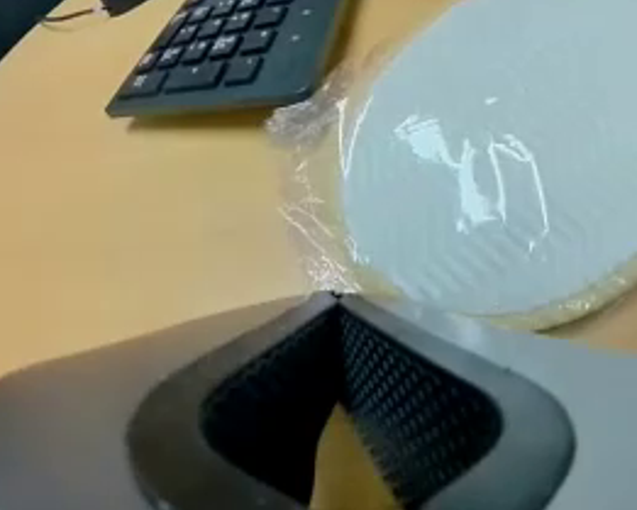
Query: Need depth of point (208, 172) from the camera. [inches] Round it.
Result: 6 inches
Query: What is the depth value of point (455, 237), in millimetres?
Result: 119 millimetres
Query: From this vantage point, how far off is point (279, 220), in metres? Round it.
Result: 0.14 metres
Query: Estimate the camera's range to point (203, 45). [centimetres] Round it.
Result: 16 centimetres
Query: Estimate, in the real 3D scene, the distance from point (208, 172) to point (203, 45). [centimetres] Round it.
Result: 7 centimetres
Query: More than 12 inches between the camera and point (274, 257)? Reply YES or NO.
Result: NO
